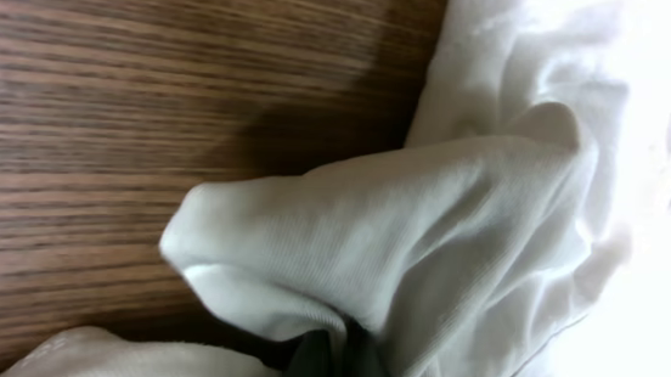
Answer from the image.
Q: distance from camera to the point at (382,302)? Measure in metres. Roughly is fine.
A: Roughly 0.09 metres from the viewpoint.
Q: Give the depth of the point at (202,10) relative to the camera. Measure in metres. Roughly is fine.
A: Maybe 0.07 metres.
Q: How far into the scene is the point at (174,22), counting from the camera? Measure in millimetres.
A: Maybe 70 millimetres.
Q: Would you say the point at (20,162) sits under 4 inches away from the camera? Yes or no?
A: Yes.
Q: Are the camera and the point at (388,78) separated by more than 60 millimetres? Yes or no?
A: Yes.
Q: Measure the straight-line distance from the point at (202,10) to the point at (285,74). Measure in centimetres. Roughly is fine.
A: roughly 2 centimetres
